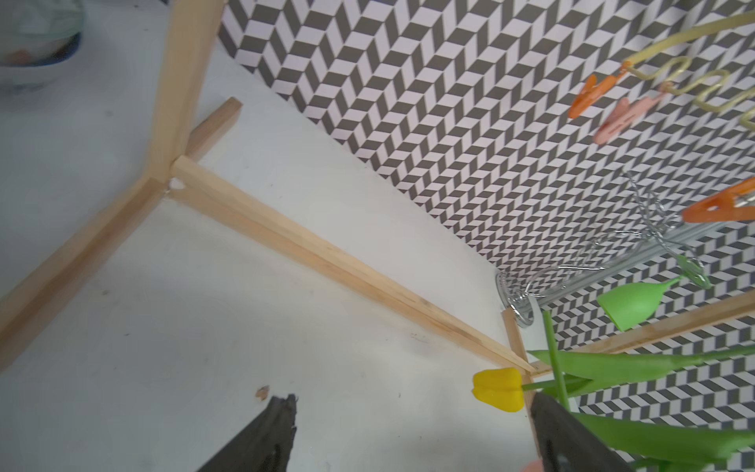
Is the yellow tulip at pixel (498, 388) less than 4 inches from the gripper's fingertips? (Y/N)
N
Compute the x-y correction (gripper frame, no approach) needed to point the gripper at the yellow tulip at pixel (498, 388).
right: 3.5 inches, down: 4.7 inches
